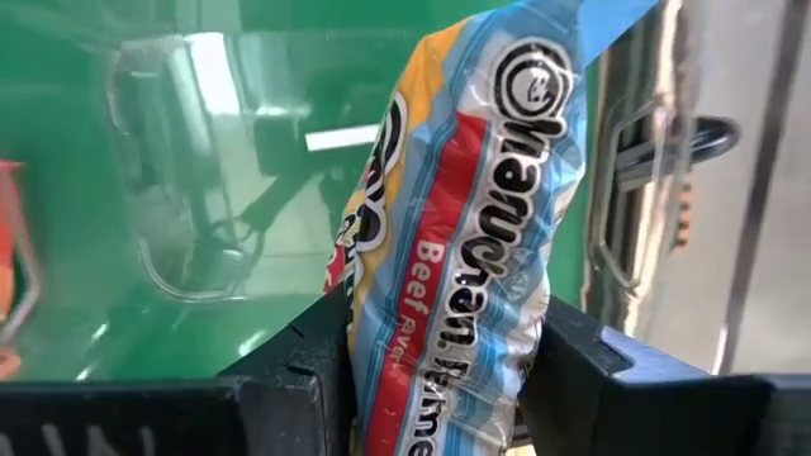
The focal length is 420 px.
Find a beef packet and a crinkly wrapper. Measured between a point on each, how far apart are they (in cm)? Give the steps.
Beef packet: pixel (437, 317), depth ≈ 7.0 cm
Crinkly wrapper: pixel (420, 393), depth ≈ 7.2 cm
Gap in the image plane ≈ 1.4 cm
Depth gap = 7.2 - 7.0 = 0.2 cm
Distance = √(gap in the image plane² + depth gap²) = √(1.4² + 0.2²) = 1.4 cm
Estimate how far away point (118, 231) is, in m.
0.218
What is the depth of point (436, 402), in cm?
7.2
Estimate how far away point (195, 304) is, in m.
0.235
